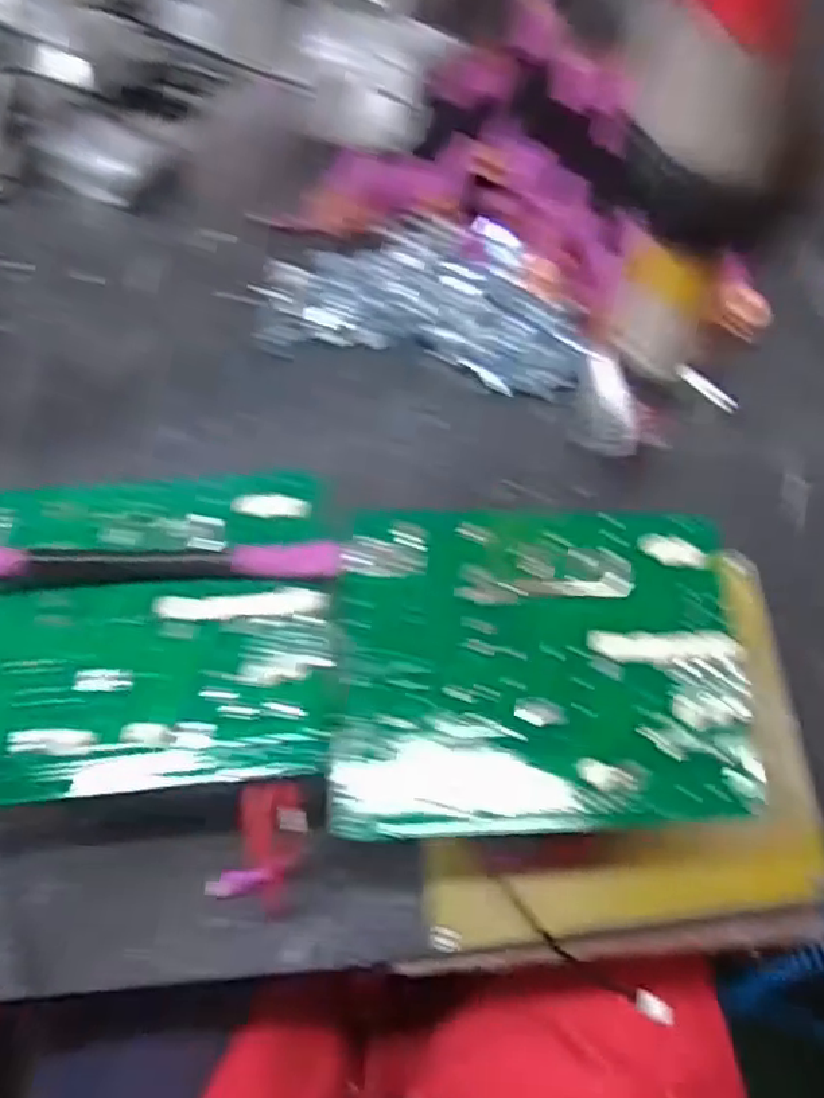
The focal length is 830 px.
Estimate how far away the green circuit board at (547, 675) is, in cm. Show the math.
Opposite edges: (339, 677), (748, 677)
Actual size ~ 15.4 cm
Size in the image = 748 - 339 = 409 px
Depth = focal length * actual size / size in the image = 830 * 15.4 / 409 = 31.3 cm
